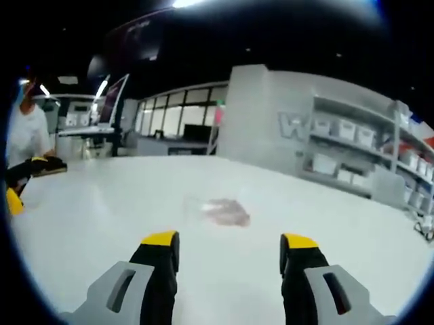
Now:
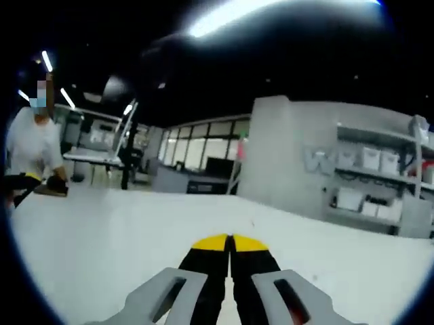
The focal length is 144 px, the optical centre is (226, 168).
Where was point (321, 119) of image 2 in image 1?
[299, 89]
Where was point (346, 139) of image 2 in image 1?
[322, 110]
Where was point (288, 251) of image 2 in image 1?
[268, 193]
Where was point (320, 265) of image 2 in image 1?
[296, 205]
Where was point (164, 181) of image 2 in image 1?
[145, 150]
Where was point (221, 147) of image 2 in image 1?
[198, 114]
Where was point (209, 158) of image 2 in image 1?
[186, 125]
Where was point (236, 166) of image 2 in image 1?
[213, 131]
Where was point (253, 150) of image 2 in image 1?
[230, 116]
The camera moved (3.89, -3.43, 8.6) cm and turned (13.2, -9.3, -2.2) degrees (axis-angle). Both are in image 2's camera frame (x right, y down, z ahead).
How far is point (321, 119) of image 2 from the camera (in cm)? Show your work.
In image 1: (299, 89)
Lens distortion: too large to triangulate
Depth by eye ≈ 209.8 cm
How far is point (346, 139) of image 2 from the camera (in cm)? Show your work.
In image 1: (322, 110)
Lens distortion: too large to triangulate
Depth by eye ≈ 169.1 cm
